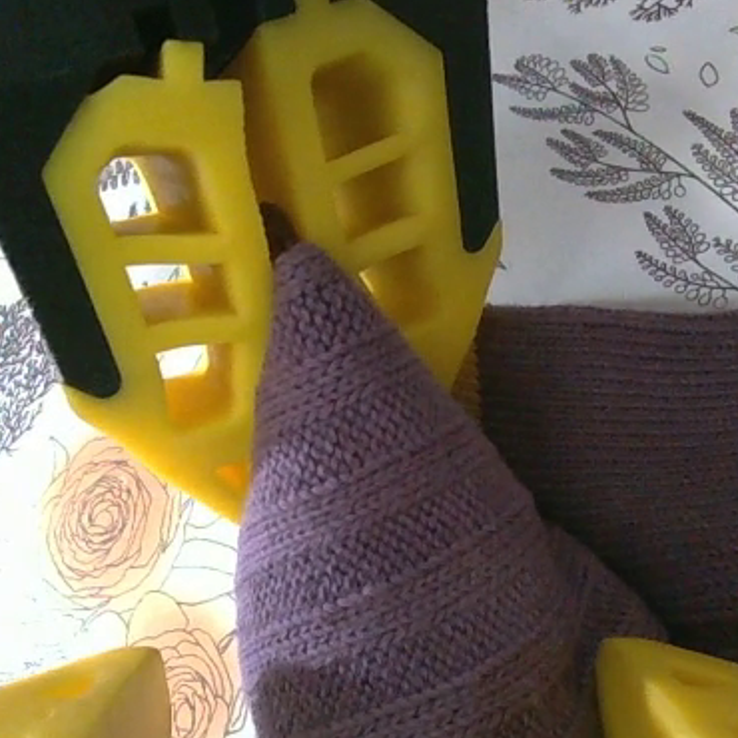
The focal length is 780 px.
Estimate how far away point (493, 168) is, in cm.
9.5
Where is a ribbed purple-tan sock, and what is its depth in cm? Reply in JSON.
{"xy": [419, 627], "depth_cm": 8.1}
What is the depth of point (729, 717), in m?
0.07
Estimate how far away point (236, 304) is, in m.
0.09
